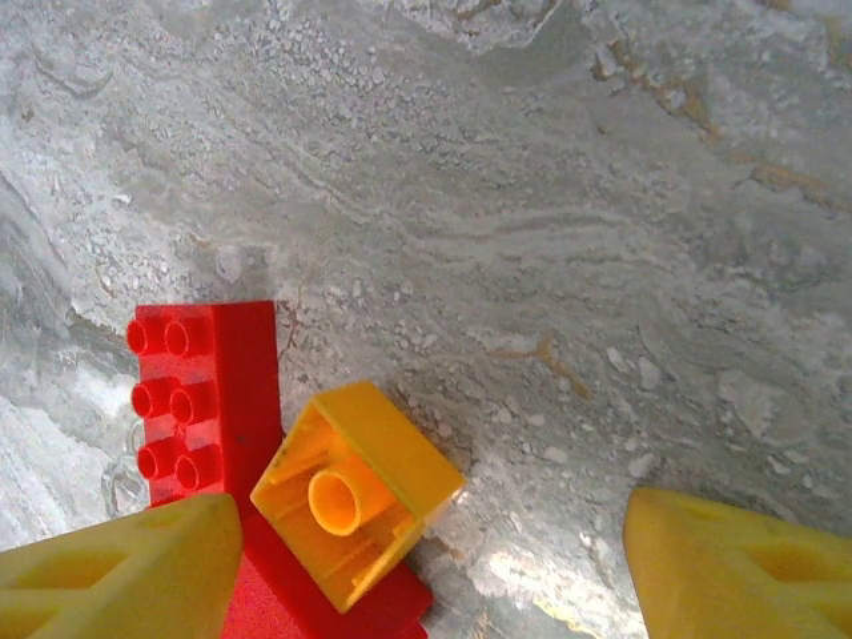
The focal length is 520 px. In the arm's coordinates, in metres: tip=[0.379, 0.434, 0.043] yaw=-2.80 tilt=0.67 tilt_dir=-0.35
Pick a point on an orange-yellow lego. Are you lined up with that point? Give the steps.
Orange-yellow lego: at (357, 493)
Going straight down, the gripper lands at: (457, 500)
Offset right in the image ≈ -0.016 m
Offset up in the image ≈ 0.002 m
Image right, in the arm's axes = (cos(yaw), sin(yaw)) = (cos(-2.80), sin(-2.80)) = (-0.942, -0.335)
Image up, in the arm's axes = (-sin(yaw), cos(yaw)) = (0.335, -0.942)
Move = offset right × image right + offset up × image up = -0.016 × (-0.942, -0.335) + 0.002 × (0.335, -0.942) = (0.016, 0.003) m
Target = tip + move = (0.379, 0.434) + (0.016, 0.003) = (0.395, 0.437) m
Length of the move = √(0.016² + 0.003²) = 0.016 m
Lined up (within 0.02 m)? 0.016 < 0.02, so yes
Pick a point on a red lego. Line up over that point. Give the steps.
Red lego: at (207, 393)
Going straight down, the gripper lands at: (457, 500)
Offset right in the image ≈ -0.062 m
Offset up in the image ≈ 0.018 m
Image right, in the arm's axes = (cos(yaw), sin(yaw)) = (cos(-2.80), sin(-2.80)) = (-0.942, -0.335)
Image up, in the arm's axes = (-sin(yaw), cos(yaw)) = (0.335, -0.942)
Move = offset right × image right + offset up × image up = -0.062 × (-0.942, -0.335) + 0.018 × (0.335, -0.942) = (0.064, 0.004) m
Target = tip + move = (0.379, 0.434) + (0.064, 0.004) = (0.443, 0.438) m
Length of the move = √(0.064² + 0.004²) = 0.064 m
Lined up to begin with (within 0.02 m)? 0.064 ≥ 0.02, so no
